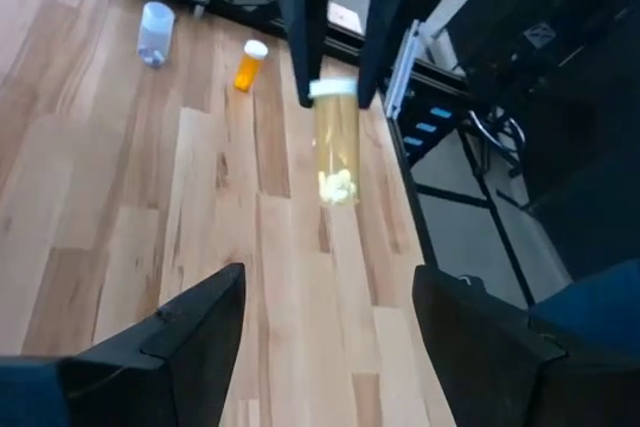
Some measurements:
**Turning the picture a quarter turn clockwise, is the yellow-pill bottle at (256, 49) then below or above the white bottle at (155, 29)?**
below

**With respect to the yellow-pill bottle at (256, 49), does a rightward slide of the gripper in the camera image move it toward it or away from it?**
away from it

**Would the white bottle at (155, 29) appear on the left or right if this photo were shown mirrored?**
right

